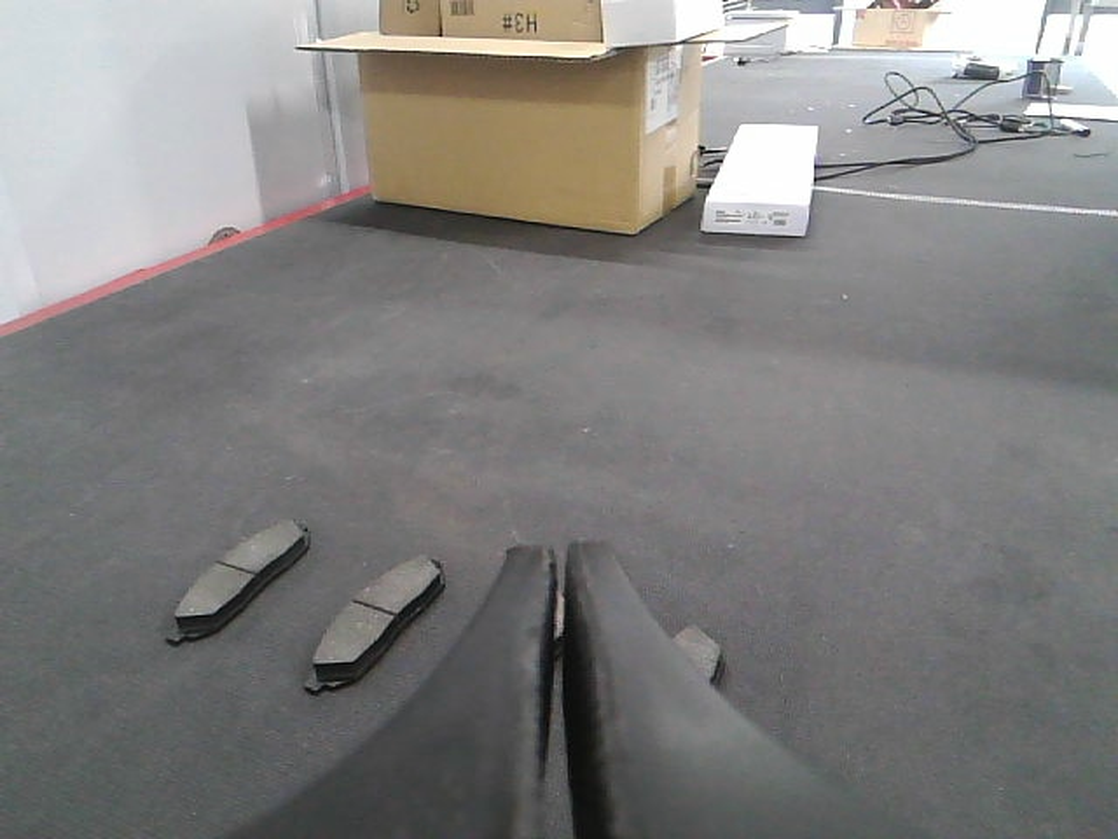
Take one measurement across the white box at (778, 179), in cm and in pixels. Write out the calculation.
True size ≈ 13.9 cm
Edges: (716, 176), (813, 182)
Apparent size = √((813 − 716)² + (182 − 176)²) = 97 px
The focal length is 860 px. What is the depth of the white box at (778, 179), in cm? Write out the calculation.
Depth = focal length × true size ÷ apparent size = 860 × 13.9 ÷ 97 = 123.2 cm
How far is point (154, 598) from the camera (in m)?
0.538
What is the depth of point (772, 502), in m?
0.613
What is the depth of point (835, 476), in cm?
64.1
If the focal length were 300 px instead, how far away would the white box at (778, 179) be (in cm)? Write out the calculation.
Depth = focal length × true size ÷ apparent size = 300 × 13.9 ÷ 97 = 43.0 cm
